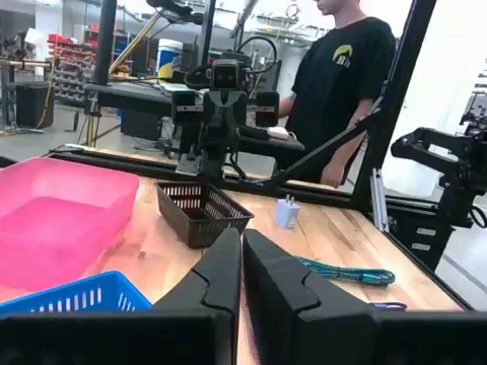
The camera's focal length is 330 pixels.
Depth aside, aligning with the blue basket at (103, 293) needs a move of 0.12 m to the left and 0.16 m down.
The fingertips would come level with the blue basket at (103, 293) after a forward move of 0.17 m.
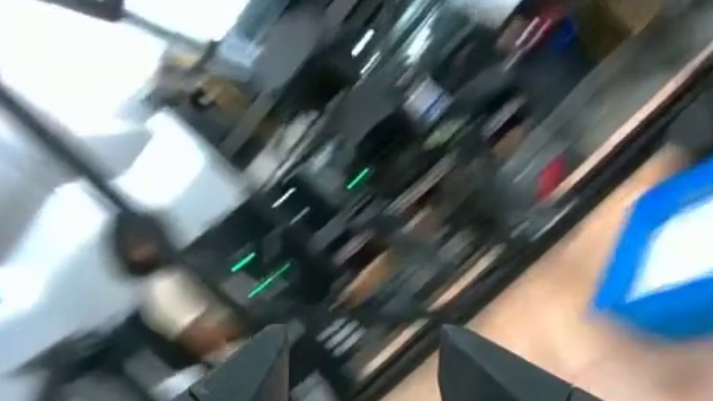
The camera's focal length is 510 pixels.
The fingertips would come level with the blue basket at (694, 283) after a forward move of 0.22 m.
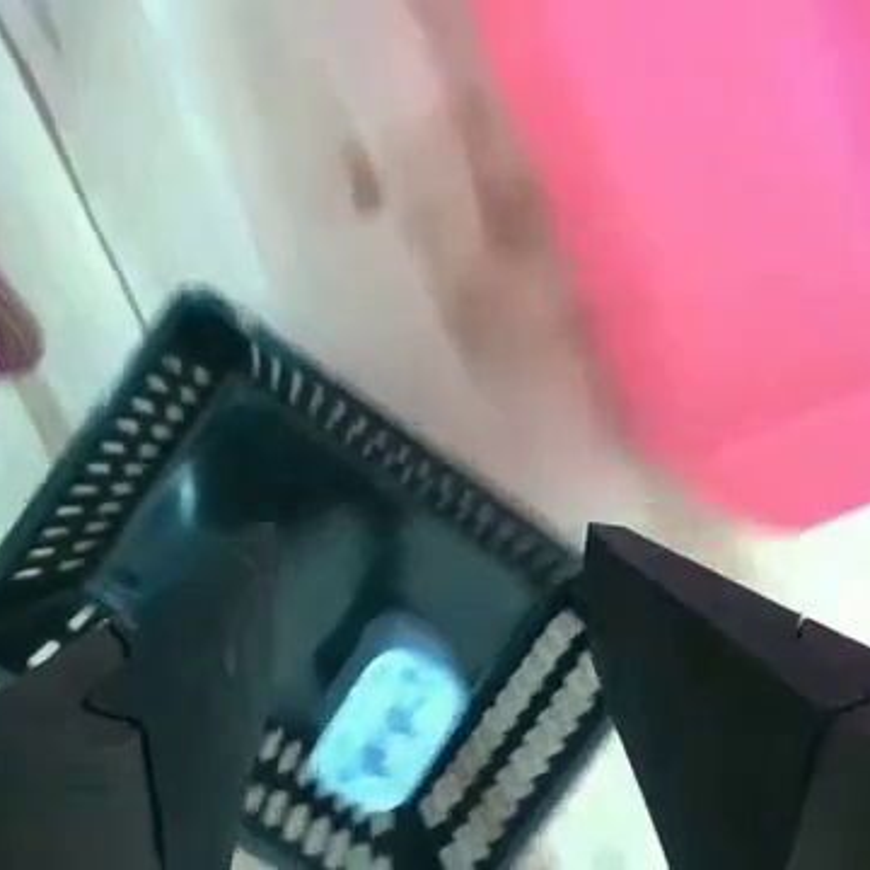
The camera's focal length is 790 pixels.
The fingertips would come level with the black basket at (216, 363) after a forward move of 0.13 m.
